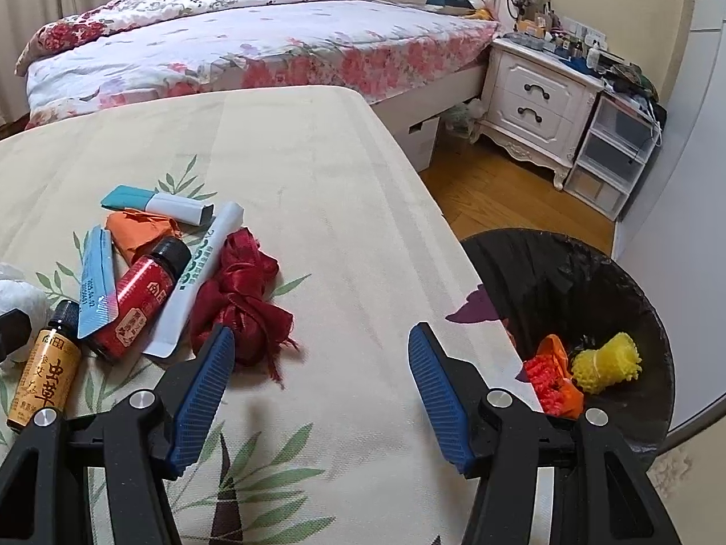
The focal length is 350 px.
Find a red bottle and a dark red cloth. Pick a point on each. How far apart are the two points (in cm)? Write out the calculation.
Red bottle: pixel (148, 282), depth ≈ 14.9 cm
Dark red cloth: pixel (230, 297), depth ≈ 13.8 cm
Offset in the image plane ≈ 4.4 cm
Depth offset = 14.9 - 13.8 = 1.1 cm
Distance = sqrt(offset in the image plane^2 + depth offset^2) = sqrt(4.4^2 + 1.1^2) = 4.5 cm
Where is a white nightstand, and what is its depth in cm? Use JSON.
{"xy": [538, 101], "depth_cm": 124.0}
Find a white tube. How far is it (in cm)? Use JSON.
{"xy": [170, 323], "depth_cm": 14.9}
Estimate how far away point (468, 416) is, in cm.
7.1
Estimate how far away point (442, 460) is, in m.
0.112
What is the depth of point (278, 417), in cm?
12.5
